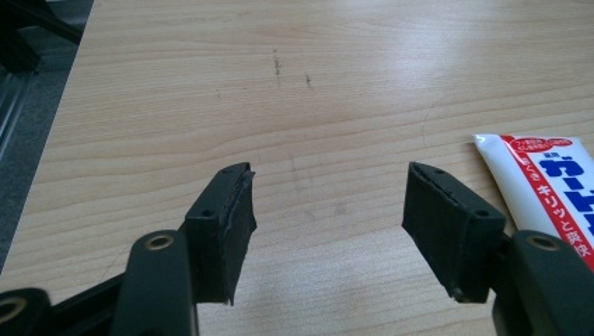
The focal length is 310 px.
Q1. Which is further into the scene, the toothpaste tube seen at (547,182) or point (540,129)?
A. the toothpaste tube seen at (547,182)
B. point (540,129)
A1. B

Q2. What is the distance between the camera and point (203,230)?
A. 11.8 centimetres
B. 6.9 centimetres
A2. B

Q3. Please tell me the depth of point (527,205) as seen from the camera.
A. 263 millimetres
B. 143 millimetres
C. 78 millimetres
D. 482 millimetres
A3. B

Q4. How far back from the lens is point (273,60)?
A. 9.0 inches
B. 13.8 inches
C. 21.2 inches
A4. A

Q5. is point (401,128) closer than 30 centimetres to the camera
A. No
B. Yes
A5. B

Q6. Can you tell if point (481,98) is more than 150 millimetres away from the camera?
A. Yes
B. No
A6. A

